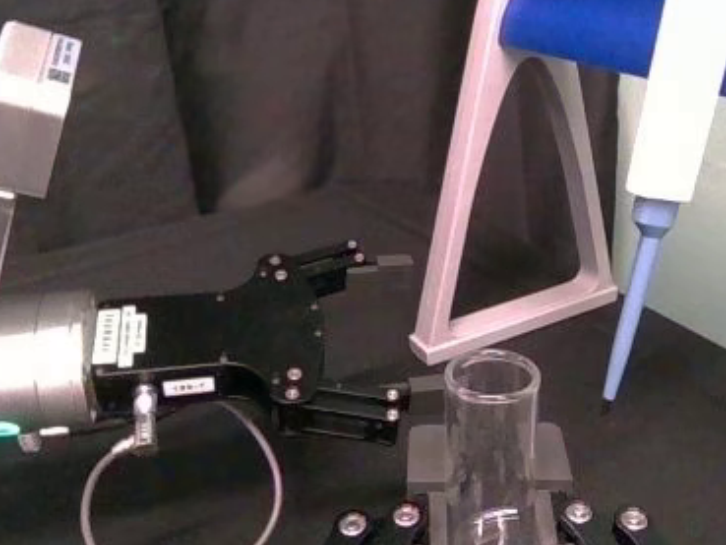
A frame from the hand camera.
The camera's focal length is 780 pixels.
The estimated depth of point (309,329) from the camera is 14.2 in.
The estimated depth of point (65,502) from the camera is 17.4 in.
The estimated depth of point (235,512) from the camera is 16.6 in.
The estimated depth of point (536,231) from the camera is 38.2 in.
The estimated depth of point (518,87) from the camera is 35.8 in.
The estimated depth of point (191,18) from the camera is 28.4 in.
